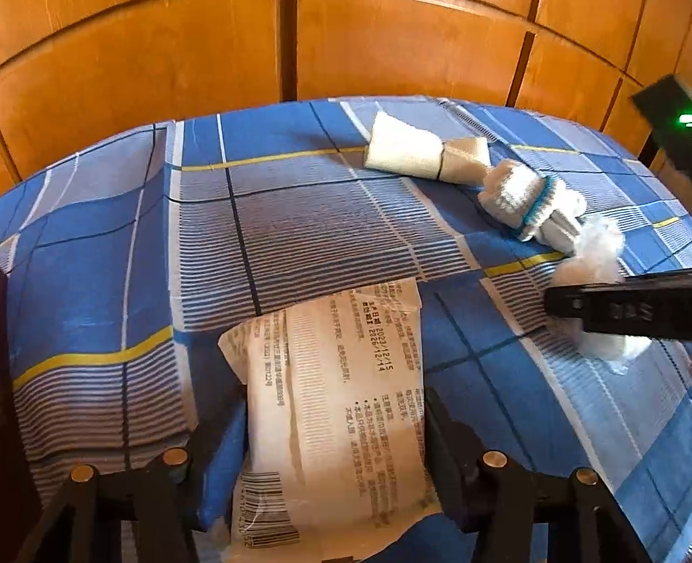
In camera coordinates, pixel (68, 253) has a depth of 17.4 centimeters.
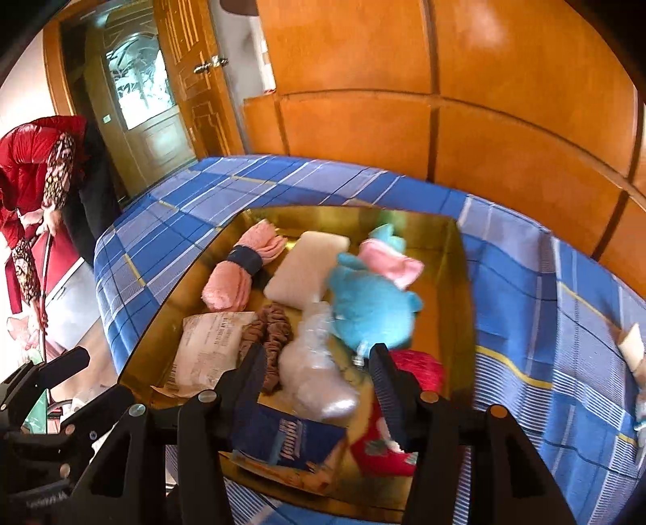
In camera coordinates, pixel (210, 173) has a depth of 61.1 centimeters.
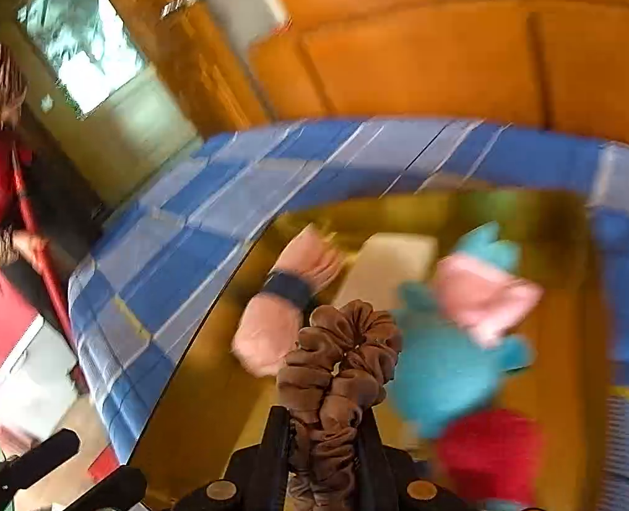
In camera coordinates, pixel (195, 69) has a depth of 130.0 centimeters.
